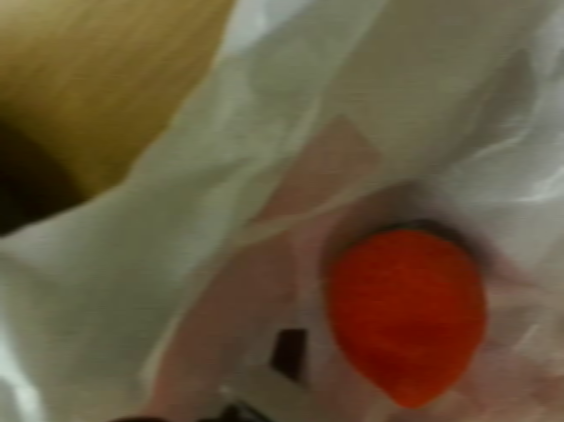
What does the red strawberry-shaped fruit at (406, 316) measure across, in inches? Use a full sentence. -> The true width of the red strawberry-shaped fruit at (406, 316) is 1.8 in.
